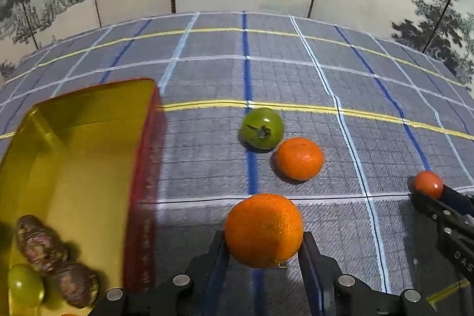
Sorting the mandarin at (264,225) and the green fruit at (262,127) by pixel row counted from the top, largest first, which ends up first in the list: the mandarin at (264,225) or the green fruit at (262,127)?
the mandarin

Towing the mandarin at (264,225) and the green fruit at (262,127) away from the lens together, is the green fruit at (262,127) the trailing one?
no

